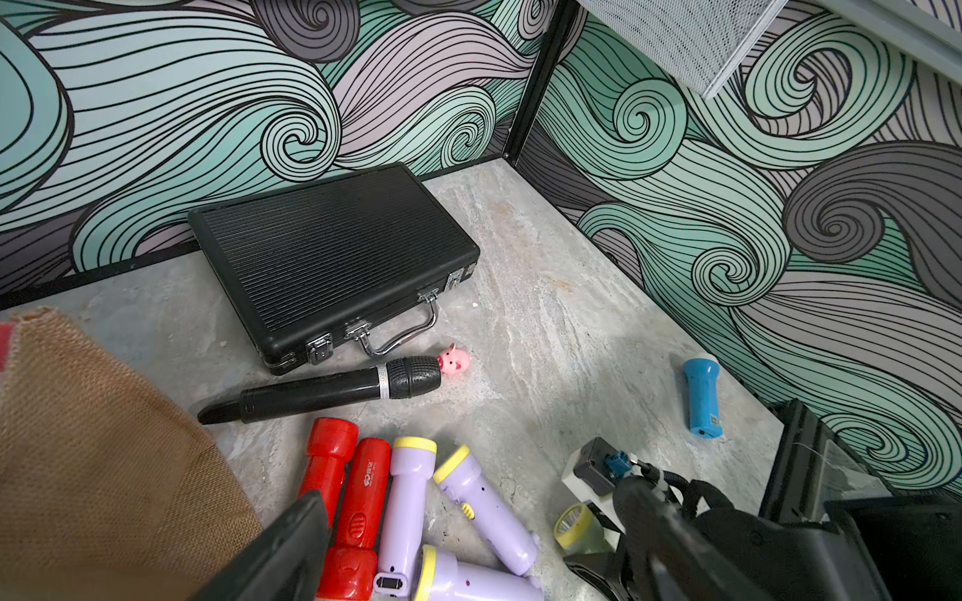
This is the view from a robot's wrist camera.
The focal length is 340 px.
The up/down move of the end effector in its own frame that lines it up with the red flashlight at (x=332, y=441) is 17 cm down.
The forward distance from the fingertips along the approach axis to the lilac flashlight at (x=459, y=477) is 17 cm.
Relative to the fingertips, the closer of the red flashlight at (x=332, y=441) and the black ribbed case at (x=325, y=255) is the red flashlight.
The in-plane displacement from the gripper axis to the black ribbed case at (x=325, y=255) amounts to 18 cm left and 4 cm down.
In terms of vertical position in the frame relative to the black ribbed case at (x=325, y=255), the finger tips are further down.
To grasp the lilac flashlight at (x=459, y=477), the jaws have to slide left.
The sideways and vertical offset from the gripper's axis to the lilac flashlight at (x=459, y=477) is 2 cm left and 21 cm down.
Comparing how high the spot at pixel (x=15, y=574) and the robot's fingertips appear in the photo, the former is lower.
